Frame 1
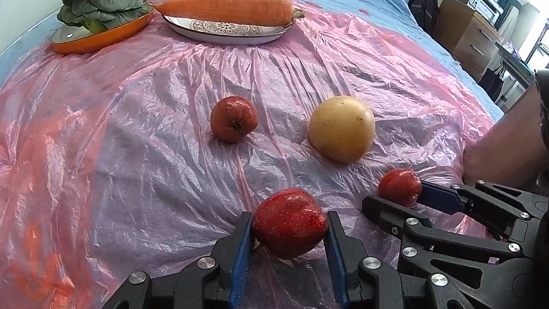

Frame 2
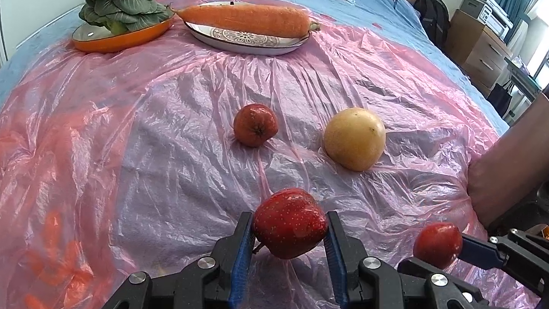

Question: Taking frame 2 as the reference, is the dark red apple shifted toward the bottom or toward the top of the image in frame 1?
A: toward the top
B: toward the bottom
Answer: A

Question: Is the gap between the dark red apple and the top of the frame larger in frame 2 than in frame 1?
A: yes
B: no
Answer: A

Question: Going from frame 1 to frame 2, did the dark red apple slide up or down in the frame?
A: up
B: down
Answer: B

